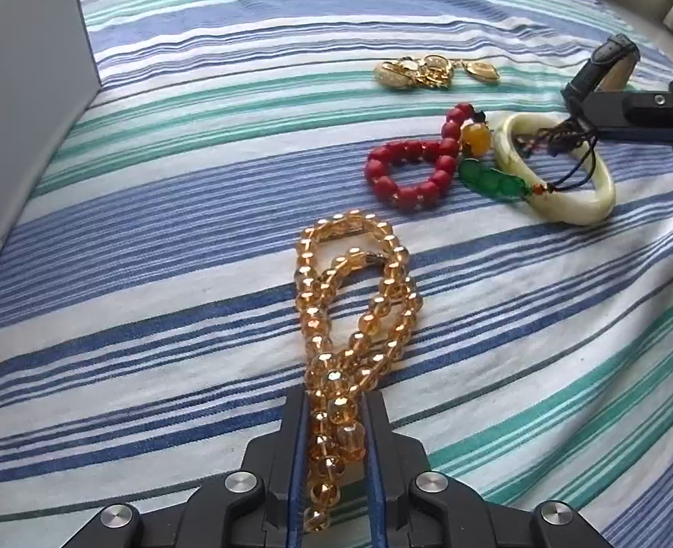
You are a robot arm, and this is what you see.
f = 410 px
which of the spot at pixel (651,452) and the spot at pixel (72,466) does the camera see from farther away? The spot at pixel (651,452).
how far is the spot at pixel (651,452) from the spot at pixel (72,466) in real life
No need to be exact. 0.23 m.
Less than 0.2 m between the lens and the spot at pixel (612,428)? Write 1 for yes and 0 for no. 1
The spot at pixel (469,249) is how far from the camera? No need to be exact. 0.16 m.
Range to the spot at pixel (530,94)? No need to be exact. 0.24 m.
